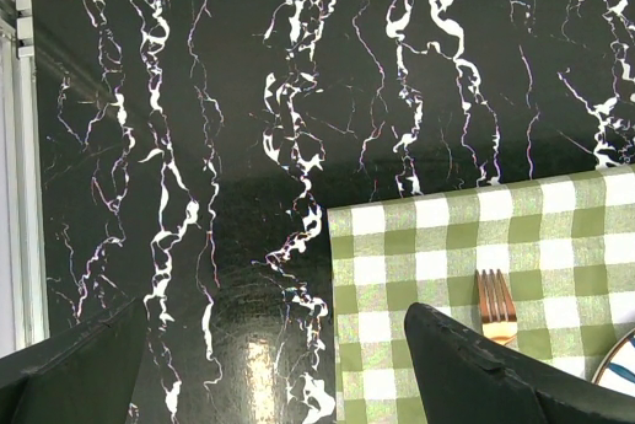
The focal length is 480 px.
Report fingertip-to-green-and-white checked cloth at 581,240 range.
Roughly 33.8 cm.
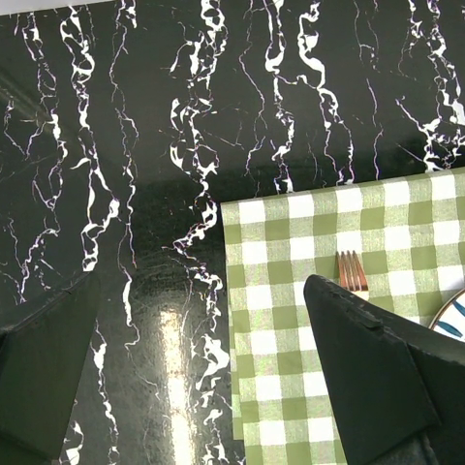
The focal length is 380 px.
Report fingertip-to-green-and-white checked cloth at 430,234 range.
Roughly 34.0 cm.
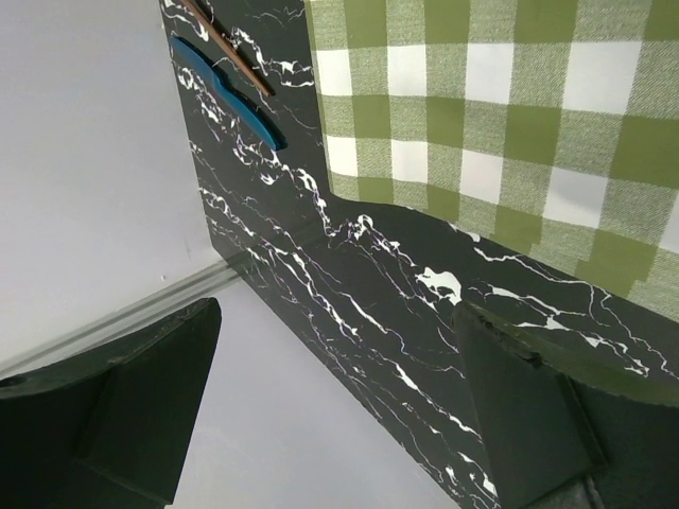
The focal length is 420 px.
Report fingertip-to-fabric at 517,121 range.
Roughly 12.4 cm.
